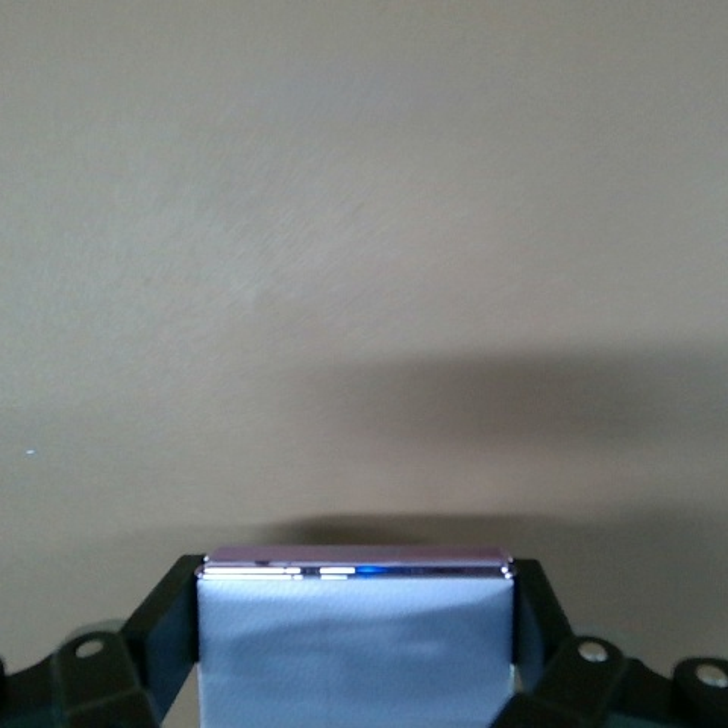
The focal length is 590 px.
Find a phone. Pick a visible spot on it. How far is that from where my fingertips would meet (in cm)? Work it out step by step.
Where the fingertips would meet: at (365, 580), depth ≈ 16.4 cm
Phone: at (320, 636), depth ≈ 13.8 cm
Ahead = object depth - fingertip depth = 13.8 - 16.4 = -2.6 cm
Right of the fingertips ≈ -0.9 cm
Down from the fingertips ≈ 0.4 cm
Distance = √(ahead² + right² + down²) = √((-2.6)² + (-0.9)² + 0.4²) = 2.8 cm
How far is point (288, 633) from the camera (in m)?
0.138
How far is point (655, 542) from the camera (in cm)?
18.7
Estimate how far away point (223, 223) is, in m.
0.184
